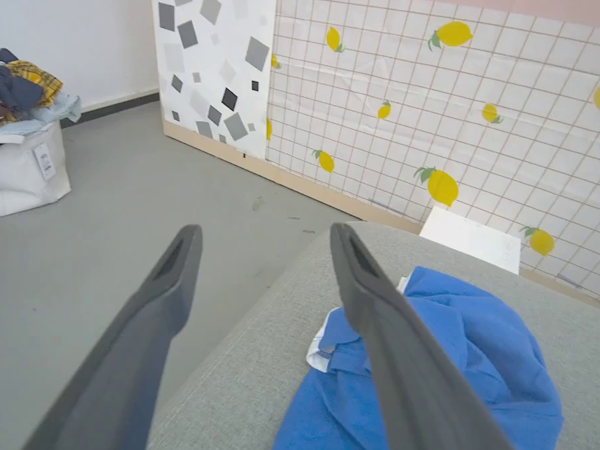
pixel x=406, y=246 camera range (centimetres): 47
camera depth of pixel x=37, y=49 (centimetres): 113
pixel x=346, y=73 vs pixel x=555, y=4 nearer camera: pixel x=555, y=4
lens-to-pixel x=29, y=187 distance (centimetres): 88
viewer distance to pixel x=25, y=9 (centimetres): 103
